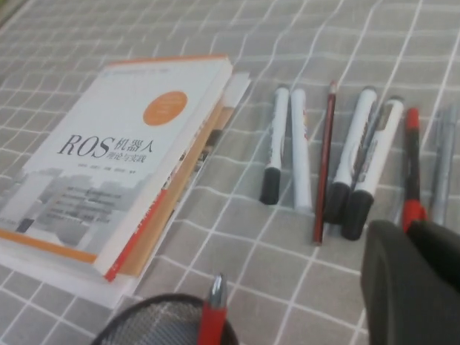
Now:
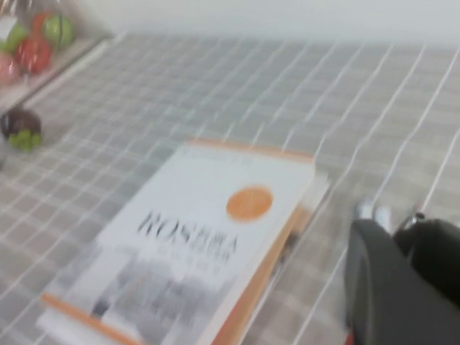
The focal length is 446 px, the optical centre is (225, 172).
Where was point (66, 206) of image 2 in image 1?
[2, 150]
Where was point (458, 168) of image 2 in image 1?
[372, 40]
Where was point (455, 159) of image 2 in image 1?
[370, 33]
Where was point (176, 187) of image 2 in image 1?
[97, 107]
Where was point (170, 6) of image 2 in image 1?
out of view
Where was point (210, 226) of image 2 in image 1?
[127, 135]
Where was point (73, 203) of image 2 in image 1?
[9, 146]
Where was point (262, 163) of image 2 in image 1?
[178, 69]
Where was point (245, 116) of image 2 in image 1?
[172, 34]
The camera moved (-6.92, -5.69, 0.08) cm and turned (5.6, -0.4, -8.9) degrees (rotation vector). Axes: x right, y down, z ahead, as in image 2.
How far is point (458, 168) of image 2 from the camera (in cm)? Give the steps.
Same point in image 1: (372, 40)
Lens distortion: small
With the camera's turn undone = (372, 40) rotated by (-5.6, 0.4, 8.9) degrees = (387, 110)
Shift in x = 387 - 458 = -71 px
Pixels from centre = 387 - 225 = 162 px
Depth = (focal length * move right - pixels from centre * move ahead) / shift = (446 * (-6.92) - 162 * 0.08) / (-71) = (-3086.32 - 12.96) / (-71) = -3099.28 / (-71) = 43.7 cm
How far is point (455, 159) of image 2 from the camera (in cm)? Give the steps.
Same point in image 1: (370, 33)
Lens distortion: small
With the camera's turn undone = (370, 33) rotated by (-5.6, 0.4, 8.9) degrees = (386, 103)
Shift in x = 386 - 455 = -69 px
Pixels from centre = 386 - 225 = 161 px
Depth = (focal length * move right - pixels from centre * move ahead) / shift = (446 * (-6.92) - 161 * 0.08) / (-69) = (-3086.32 - 12.88) / (-69) = -3099.2 / (-69) = 44.9 cm
